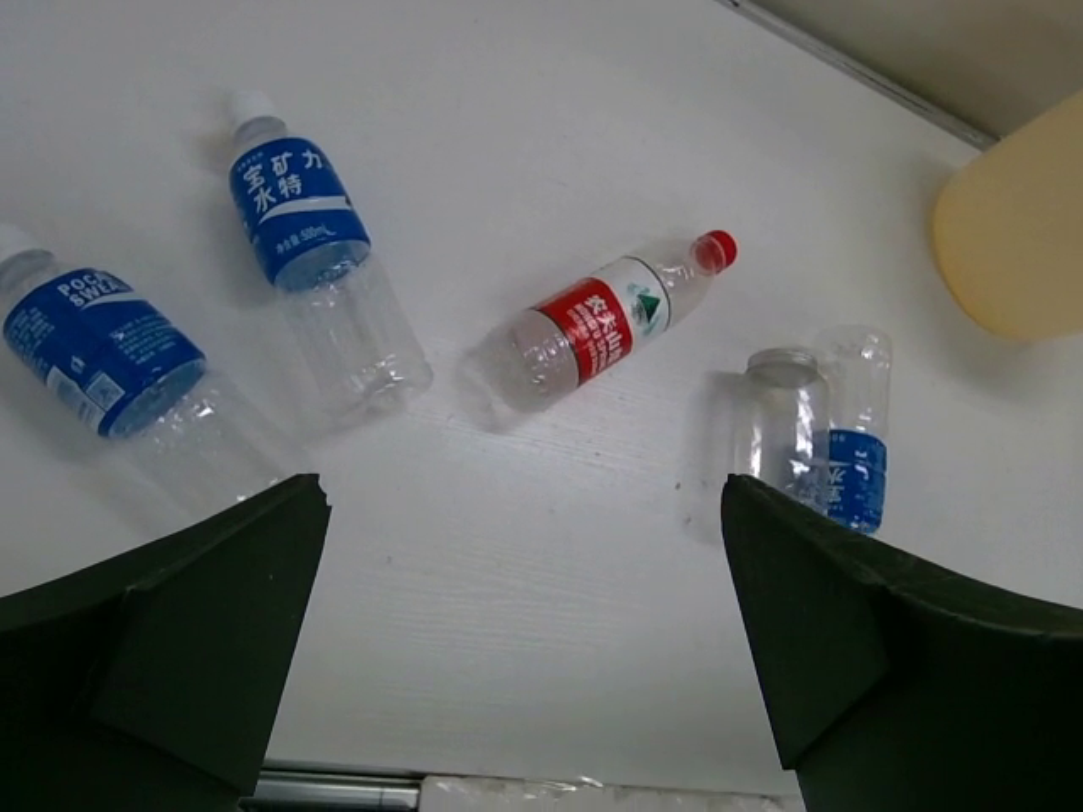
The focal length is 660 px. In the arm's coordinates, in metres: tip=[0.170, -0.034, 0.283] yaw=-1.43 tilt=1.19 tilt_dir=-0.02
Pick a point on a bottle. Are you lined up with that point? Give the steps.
Bottle: at (362, 354)
Going straight down, the gripper lands at: (360, 558)
Error right in the image: about -0.007 m
Error up in the image: about 0.127 m
Image right, in the arm's axes = (cos(yaw), sin(yaw)) = (cos(-1.43), sin(-1.43)) = (0.140, -0.990)
Image up, in the arm's axes = (-sin(yaw), cos(yaw)) = (0.990, 0.140)
Move = error right * image right + error up * image up = -0.007 * (0.140, -0.990) + 0.127 * (0.990, 0.140) = (0.125, 0.025) m
New position = tip + move = (0.170, -0.034) + (0.125, 0.025) = (0.295, -0.009) m
Length of the move = sqrt(0.125^2 + 0.025^2) = 0.127 m
Lined up (within 0.02 m)? 0.127 >= 0.02, so no
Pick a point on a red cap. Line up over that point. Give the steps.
Red cap: at (716, 249)
Going straight down, the gripper lands at: (360, 558)
Error right in the image: about 0.245 m
Error up in the image: about 0.235 m
Image right, in the arm's axes = (cos(yaw), sin(yaw)) = (cos(-1.43), sin(-1.43)) = (0.140, -0.990)
Image up, in the arm's axes = (-sin(yaw), cos(yaw)) = (0.990, 0.140)
Move = error right * image right + error up * image up = 0.245 * (0.140, -0.990) + 0.235 * (0.990, 0.140) = (0.267, -0.210) m
New position = tip + move = (0.170, -0.034) + (0.267, -0.210) = (0.437, -0.244) m
Length of the move = sqrt(0.267^2 + (-0.210)^2) = 0.340 m
Lined up before the move (within 0.02 m)? 0.340 >= 0.02, so no
